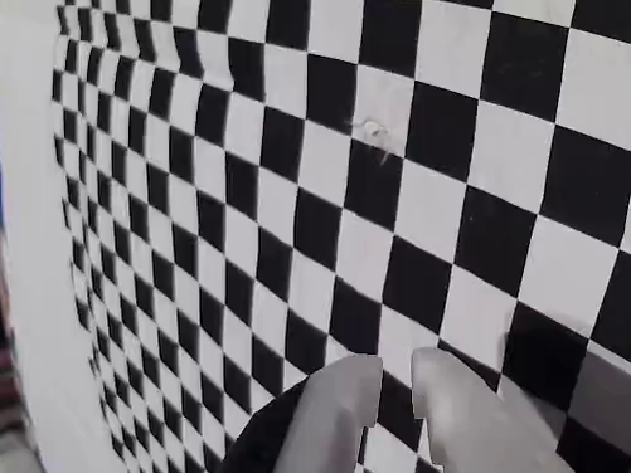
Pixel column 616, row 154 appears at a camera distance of 5 in.
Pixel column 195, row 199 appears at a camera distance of 10 in.
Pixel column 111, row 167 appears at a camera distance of 12 in.
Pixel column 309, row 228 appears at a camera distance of 8 in.
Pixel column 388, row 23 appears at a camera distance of 6 in.
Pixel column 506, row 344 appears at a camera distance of 6 in.
